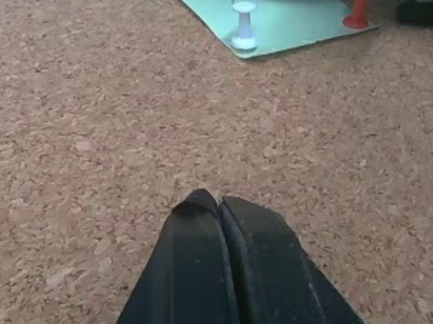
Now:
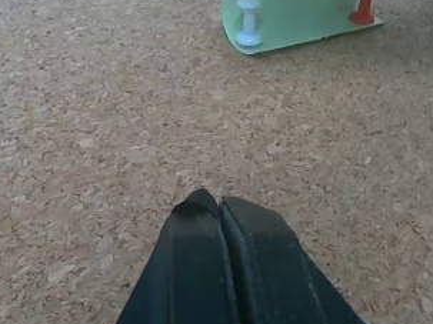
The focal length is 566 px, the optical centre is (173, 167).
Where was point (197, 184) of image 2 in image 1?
[195, 187]
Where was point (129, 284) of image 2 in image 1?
[127, 287]
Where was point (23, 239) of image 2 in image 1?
[21, 242]
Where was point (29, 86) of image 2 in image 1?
[25, 89]
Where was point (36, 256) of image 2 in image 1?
[34, 259]
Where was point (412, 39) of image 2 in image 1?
[405, 42]
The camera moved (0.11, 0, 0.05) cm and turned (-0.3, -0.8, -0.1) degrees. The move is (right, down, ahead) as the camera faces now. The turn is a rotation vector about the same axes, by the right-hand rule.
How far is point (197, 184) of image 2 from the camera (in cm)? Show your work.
Same point in image 1: (195, 187)
Lens distortion: small
Corrected for the turn = (195, 187) rotated by (0.3, 0.8, 0.1) degrees = (203, 184)
Shift in x = 203 - 197 = 6 px, too small to triangulate
Depth by eye ≈ 12.2 cm
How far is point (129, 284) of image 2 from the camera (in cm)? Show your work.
Same point in image 1: (127, 287)
Lens distortion: small
Corrected for the turn = (127, 287) rotated by (0.3, 0.8, 0.1) degrees = (135, 284)
Shift in x = 135 - 129 = 6 px, too small to triangulate
Depth by eye ≈ 10.4 cm
